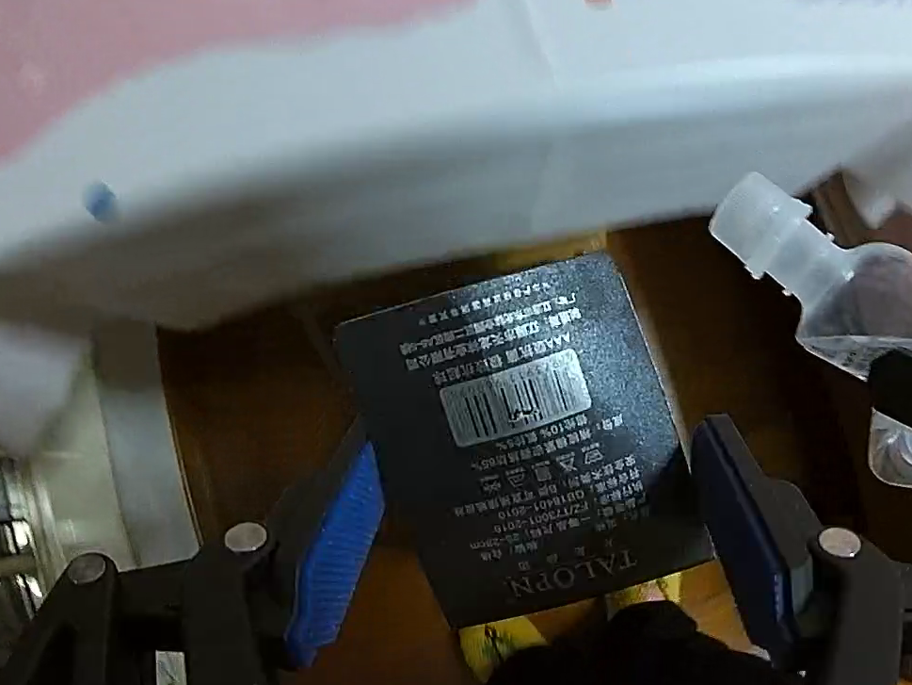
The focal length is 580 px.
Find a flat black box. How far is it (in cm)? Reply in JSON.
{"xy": [514, 424], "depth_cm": 10.5}
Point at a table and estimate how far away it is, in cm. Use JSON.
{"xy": [348, 169], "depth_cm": 19.7}
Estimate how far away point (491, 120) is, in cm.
20.4
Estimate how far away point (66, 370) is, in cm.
27.6
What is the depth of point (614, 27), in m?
0.22
